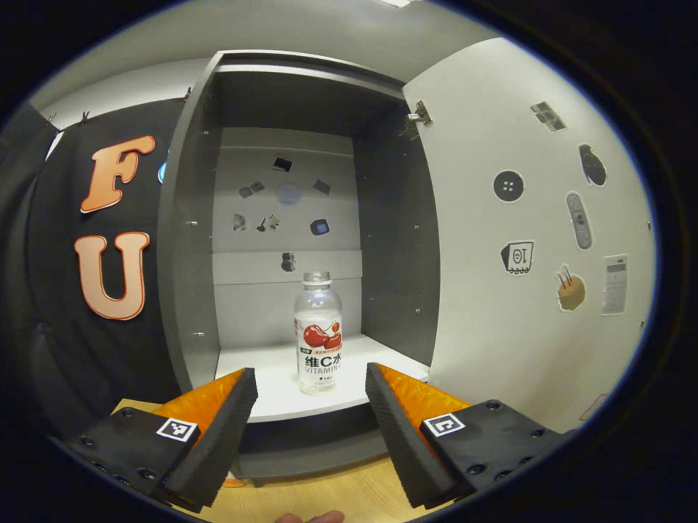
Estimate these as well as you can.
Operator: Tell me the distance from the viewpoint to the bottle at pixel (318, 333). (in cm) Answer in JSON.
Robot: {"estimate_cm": 27.2}
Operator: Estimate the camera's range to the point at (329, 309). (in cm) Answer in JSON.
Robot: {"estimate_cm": 28.2}
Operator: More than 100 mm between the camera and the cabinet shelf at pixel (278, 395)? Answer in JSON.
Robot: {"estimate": true}
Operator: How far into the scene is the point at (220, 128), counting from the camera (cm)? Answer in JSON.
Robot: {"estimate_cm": 39.1}
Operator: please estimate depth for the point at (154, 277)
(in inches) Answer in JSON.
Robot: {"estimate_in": 19.3}
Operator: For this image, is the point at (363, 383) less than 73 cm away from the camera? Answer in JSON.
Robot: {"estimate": true}
